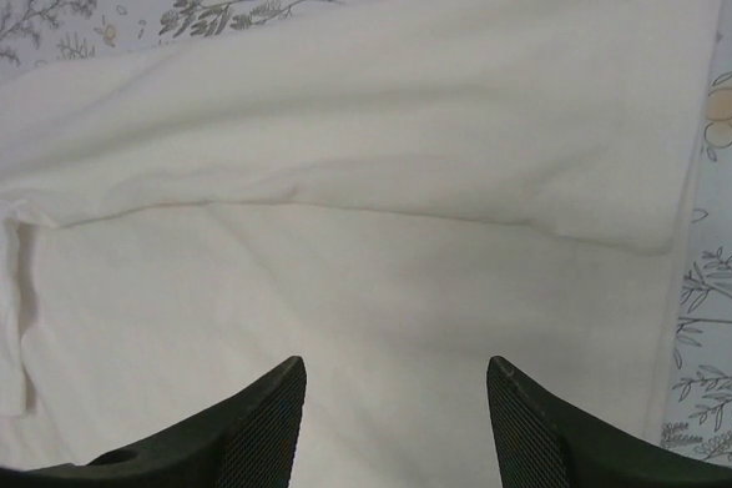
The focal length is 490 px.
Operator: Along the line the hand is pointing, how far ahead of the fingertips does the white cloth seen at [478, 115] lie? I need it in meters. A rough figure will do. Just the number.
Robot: 0.11
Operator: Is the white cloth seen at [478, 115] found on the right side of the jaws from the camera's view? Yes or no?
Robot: Yes.
